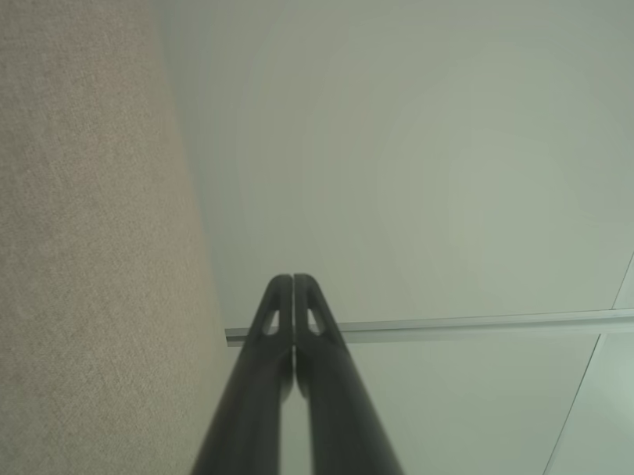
(1) which of point (175,213) and point (395,102) does the camera see from farther away
Solution: Point (395,102).
(2) Find the real distance, not the image one, between point (127,14) and point (380,323). I need it in m. A rough figure will do.
Solution: About 0.82 meters.
(3) Who is nearer to the camera, point (116,217) or point (380,323)?
Solution: Point (116,217).
